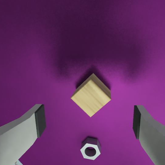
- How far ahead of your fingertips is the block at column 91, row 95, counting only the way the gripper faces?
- Around 4.5 cm forward.
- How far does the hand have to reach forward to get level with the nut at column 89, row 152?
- That'd be 7.3 cm.
